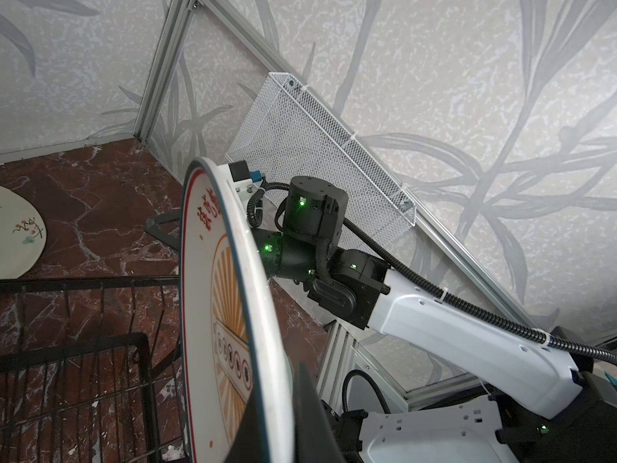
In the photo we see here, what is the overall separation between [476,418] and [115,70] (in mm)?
827

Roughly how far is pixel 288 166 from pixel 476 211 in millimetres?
391

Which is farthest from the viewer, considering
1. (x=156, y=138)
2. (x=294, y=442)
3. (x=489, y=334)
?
(x=156, y=138)

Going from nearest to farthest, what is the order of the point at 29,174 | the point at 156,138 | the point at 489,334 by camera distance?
the point at 489,334
the point at 29,174
the point at 156,138

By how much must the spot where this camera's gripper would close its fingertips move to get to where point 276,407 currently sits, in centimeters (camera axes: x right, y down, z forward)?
(0.0, -1.1, -3.4)

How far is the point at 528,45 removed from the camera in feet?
1.380

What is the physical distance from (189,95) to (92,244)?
1.279ft

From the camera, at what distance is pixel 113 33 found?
1.510 feet

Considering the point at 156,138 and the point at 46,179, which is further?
the point at 156,138

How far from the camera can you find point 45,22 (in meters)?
0.365

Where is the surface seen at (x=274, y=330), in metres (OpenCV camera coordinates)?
(-0.009, 0.025, 0.069)

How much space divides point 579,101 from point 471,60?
0.167m

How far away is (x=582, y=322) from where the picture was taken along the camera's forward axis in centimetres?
56.2

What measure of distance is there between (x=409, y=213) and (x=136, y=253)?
535 mm

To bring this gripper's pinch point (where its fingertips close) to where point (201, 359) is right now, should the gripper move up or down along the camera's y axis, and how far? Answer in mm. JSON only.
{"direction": "down", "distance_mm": 45}

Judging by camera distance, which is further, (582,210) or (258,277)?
(582,210)

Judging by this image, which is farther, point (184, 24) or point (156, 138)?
point (156, 138)

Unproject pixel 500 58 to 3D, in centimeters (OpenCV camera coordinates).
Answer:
(30.1, -25.6, 43.6)

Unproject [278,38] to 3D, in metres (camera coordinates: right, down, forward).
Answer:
(-0.061, -0.359, 0.510)

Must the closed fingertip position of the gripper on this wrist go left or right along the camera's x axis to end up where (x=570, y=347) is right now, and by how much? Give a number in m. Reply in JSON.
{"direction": "right", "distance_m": 0.264}

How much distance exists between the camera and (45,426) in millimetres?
292

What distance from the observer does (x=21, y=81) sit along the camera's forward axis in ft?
1.276

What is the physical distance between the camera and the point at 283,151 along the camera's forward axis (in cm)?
58.1

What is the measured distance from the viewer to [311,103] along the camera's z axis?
50.9 centimetres

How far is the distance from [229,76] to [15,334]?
562 millimetres

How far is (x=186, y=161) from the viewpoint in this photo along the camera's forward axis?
2.287ft

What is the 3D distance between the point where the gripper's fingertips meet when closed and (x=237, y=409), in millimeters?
82
